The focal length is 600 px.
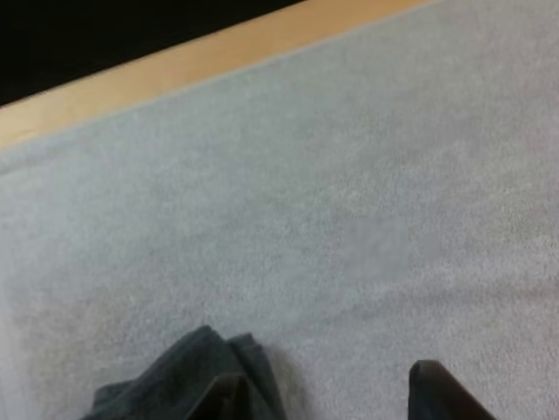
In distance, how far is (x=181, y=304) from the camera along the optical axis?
0.45m

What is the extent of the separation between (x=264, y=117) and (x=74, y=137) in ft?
0.54

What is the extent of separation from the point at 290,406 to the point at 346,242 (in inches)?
4.82

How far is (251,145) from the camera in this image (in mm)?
482

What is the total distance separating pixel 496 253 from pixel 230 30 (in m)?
0.29

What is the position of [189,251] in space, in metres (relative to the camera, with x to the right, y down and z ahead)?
(-0.070, 0.032, 0.463)

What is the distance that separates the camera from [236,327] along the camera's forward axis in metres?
0.44

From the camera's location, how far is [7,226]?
499mm

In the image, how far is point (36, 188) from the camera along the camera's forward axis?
0.51 metres

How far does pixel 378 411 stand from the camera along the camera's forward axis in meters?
0.40

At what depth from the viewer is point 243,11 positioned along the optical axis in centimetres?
52.1

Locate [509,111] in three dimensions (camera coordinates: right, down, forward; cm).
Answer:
(17.4, -7.4, 45.1)

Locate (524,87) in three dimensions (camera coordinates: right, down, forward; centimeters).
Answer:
(18.6, -9.4, 45.5)

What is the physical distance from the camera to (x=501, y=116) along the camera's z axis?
0.45m

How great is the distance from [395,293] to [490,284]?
6.5 cm

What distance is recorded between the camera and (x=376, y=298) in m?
0.42

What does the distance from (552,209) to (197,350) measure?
0.27 meters

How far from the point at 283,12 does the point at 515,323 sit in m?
0.31
